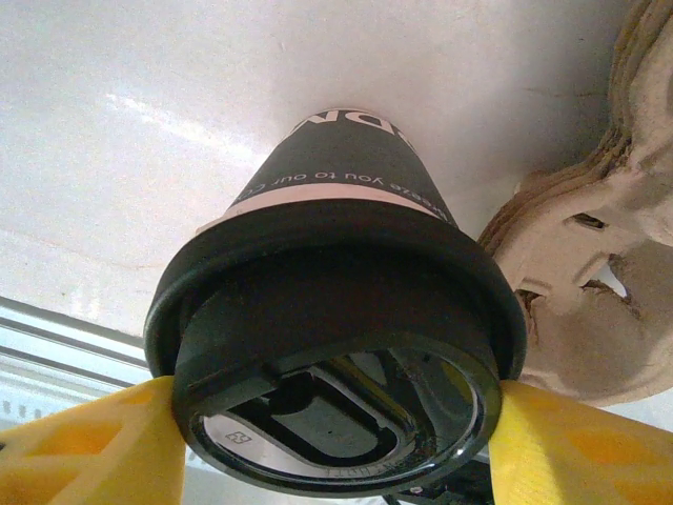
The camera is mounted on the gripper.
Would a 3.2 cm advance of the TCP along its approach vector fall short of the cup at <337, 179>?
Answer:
no
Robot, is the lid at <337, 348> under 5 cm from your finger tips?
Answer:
yes
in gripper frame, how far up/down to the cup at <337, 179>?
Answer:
4.6 cm up
